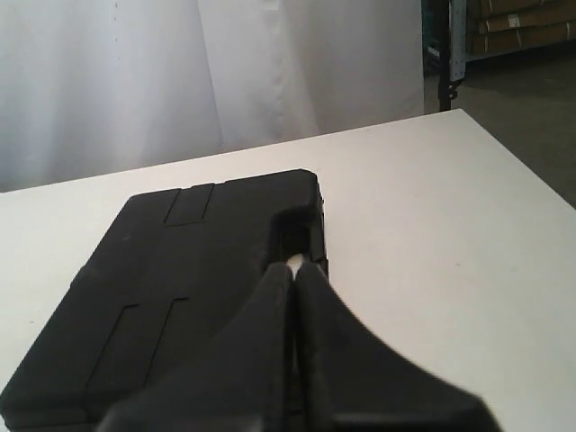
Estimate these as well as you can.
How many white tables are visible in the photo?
There is one white table visible.
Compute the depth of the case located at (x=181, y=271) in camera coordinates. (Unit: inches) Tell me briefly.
About 14.6 inches from the camera.
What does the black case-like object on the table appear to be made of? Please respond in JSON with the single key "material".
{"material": "plastic"}
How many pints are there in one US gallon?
Eight pints
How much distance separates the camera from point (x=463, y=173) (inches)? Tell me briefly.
Looks like 21.7 inches.
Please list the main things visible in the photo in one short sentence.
The photo shows a black case-like object on a white table, a dark gripper, a pale curtain-like backdrop, a dark post and some brown items in the background.
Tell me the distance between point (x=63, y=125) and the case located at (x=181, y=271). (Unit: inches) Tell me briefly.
Roughly 22.4 inches in a straight line.
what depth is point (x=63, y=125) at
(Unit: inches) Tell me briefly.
31.7 inches or so.
